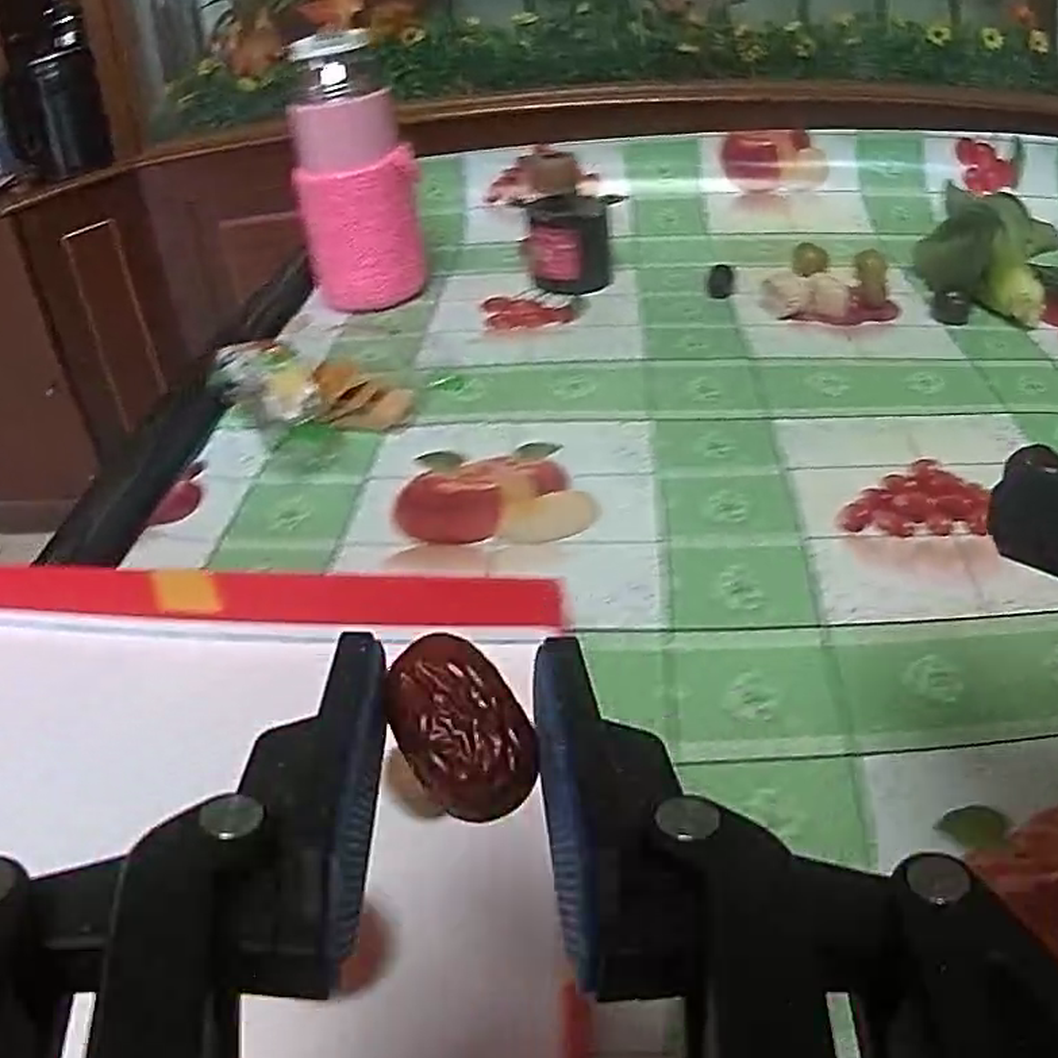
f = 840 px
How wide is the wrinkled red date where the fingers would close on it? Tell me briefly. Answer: Best guess: 0.7 in.
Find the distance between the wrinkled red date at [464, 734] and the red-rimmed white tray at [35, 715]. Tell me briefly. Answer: About 8.7 in apart.
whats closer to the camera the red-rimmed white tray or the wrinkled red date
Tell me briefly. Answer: The wrinkled red date is closest.
